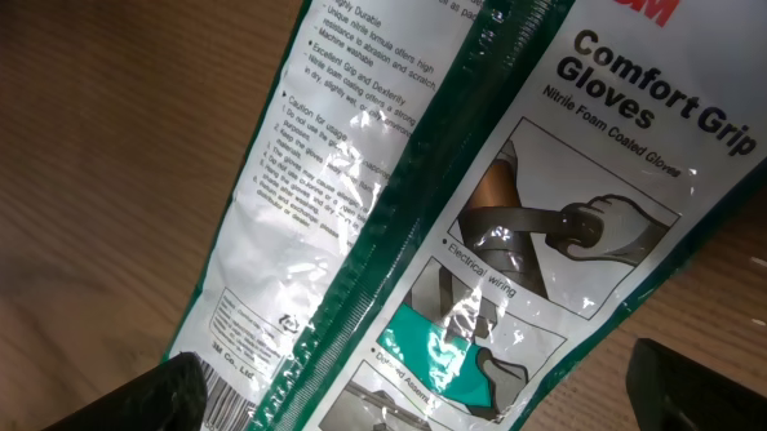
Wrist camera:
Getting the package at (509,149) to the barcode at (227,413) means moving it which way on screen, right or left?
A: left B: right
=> A
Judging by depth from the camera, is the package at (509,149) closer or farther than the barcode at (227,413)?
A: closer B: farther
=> A
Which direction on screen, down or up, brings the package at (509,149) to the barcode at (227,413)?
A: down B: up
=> A
